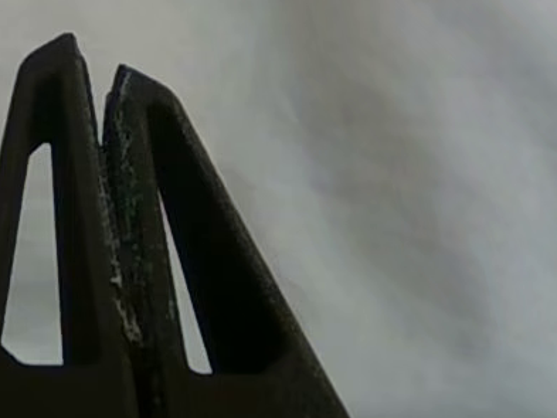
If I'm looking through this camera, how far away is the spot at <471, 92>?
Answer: 282 millimetres
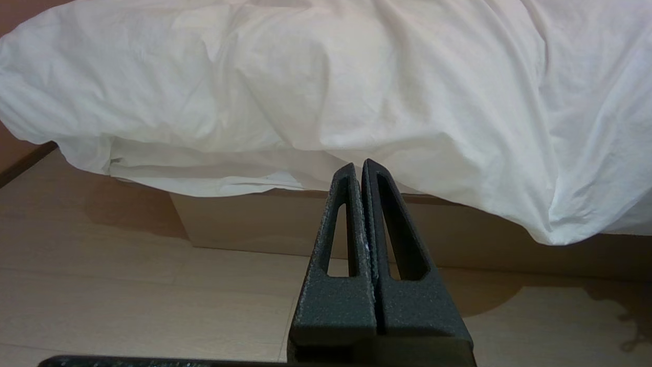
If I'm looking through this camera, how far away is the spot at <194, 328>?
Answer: 804 millimetres
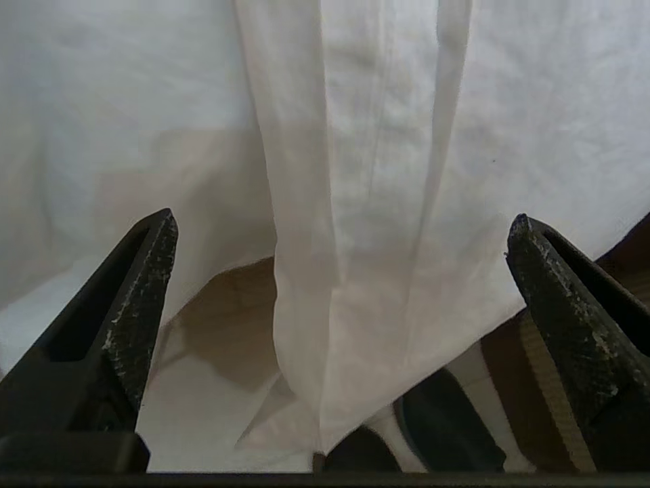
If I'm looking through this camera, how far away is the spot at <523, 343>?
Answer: 624 millimetres
